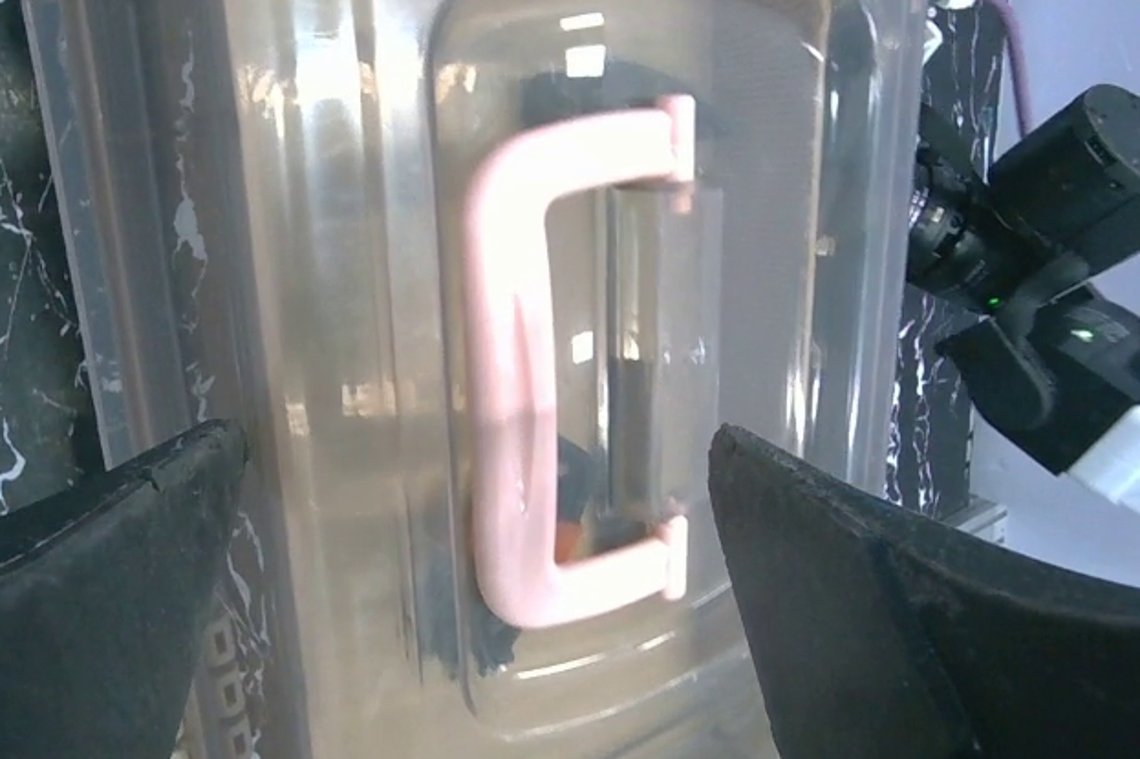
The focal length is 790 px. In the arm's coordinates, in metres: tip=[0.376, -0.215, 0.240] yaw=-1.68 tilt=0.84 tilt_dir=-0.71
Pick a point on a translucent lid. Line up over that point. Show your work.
Translucent lid: at (480, 145)
Going straight down, the gripper lands at: (438, 420)
Error right in the image ~ 0.012 m
Error up in the image ~ 0.054 m
Image right, in the arm's axes = (cos(yaw), sin(yaw)) = (cos(-1.68), sin(-1.68)) = (-0.109, -0.994)
Image up, in the arm's axes = (-sin(yaw), cos(yaw)) = (0.994, -0.109)
Move = error right * image right + error up * image up = 0.012 * (-0.109, -0.994) + 0.054 * (0.994, -0.109) = (0.052, -0.018) m
Goal = tip + move = (0.376, -0.215) + (0.052, -0.018) = (0.428, -0.233) m
Length of the move = sqrt(0.052**2 + (-0.018)**2) = 0.055 m
Lined up already (within 0.02 m)? 0.055 >= 0.02, so no
